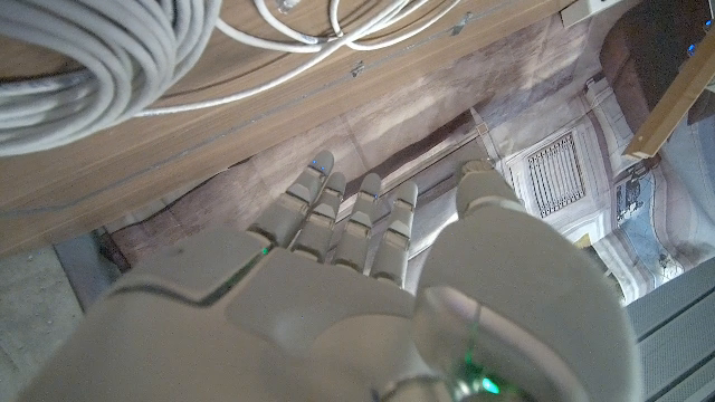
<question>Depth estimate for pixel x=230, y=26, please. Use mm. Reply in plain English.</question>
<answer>In camera coordinates, pixel x=230, y=26 has a depth of 148 mm.</answer>
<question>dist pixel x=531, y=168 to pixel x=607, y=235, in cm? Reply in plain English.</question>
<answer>Straight-line distance, pixel x=531, y=168 to pixel x=607, y=235: 35.6 cm.</answer>
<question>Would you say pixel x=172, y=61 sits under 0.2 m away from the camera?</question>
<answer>yes</answer>
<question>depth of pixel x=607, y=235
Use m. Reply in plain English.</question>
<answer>From the viewpoint of this photo, pixel x=607, y=235 is 0.768 m away.</answer>
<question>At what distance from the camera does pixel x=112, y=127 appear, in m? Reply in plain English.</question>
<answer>In camera coordinates, pixel x=112, y=127 has a depth of 0.197 m.</answer>
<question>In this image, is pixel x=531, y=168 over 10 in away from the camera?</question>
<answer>yes</answer>
